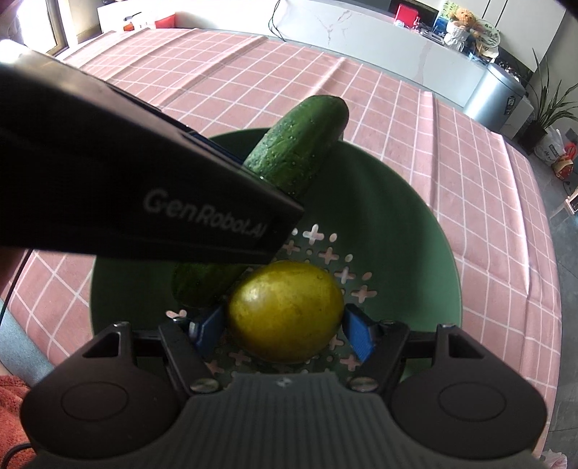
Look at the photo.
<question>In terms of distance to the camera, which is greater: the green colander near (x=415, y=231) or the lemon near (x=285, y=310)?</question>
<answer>The green colander.</answer>
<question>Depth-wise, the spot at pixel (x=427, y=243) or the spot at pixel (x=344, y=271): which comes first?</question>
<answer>The spot at pixel (x=427, y=243).</answer>
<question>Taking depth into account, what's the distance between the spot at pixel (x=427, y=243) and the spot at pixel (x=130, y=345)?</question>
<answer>6.6 in.</answer>
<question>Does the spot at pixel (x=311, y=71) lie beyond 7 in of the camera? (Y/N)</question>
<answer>Y.</answer>
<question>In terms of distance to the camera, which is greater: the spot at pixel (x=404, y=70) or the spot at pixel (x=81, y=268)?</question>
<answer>The spot at pixel (x=404, y=70).</answer>
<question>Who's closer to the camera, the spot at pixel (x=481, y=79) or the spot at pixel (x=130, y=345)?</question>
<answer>The spot at pixel (x=130, y=345).</answer>
